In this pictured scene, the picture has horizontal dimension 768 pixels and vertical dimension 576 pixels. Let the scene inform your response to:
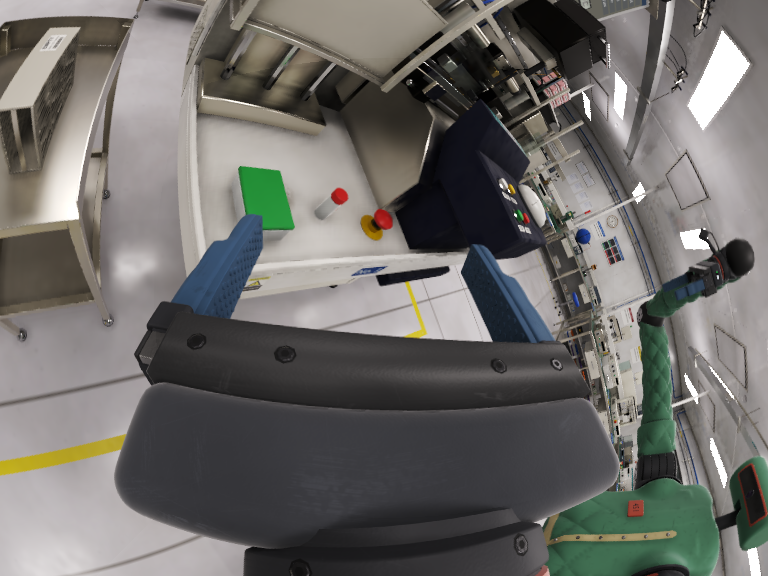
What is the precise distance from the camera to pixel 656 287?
4.743 m

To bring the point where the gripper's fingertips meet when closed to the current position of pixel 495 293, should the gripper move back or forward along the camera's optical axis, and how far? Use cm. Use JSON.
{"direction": "back", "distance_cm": 2.5}

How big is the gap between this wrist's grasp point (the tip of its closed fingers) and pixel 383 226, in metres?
0.342

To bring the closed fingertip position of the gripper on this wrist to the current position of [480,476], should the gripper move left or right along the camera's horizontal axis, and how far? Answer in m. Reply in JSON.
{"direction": "right", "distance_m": 0.025}

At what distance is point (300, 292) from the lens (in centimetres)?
132.8

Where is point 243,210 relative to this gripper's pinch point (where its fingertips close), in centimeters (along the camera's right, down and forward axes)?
(-15.7, -6.8, 15.9)

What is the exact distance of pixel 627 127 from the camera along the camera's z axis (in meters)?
2.883

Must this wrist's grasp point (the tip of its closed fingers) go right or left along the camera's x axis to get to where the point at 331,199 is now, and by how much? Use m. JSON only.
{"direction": "left", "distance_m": 0.066}

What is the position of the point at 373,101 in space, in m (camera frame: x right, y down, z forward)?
(-0.022, -0.388, 0.524)

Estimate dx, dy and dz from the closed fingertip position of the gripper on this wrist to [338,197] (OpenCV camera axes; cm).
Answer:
(-5.5, -10.3, 23.9)

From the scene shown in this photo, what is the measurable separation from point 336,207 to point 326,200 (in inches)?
0.72

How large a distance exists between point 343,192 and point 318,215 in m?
0.054

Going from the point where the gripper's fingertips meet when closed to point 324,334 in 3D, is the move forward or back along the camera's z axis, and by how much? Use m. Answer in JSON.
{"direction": "back", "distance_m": 0.086}

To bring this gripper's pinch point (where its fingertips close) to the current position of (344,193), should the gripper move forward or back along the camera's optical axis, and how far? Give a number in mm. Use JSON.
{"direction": "forward", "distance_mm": 251}

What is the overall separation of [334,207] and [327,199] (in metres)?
0.016

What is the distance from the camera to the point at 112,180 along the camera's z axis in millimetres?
781

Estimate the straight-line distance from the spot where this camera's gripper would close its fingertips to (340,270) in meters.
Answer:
0.300

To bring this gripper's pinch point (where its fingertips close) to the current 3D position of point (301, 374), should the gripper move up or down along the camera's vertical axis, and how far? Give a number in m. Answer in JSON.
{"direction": "down", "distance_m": 0.040}

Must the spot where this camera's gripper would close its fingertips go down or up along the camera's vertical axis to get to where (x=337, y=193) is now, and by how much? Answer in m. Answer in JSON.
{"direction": "up", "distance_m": 0.109}

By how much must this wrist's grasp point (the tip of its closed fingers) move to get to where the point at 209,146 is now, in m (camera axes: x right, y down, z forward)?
(-0.235, -0.174, 0.173)
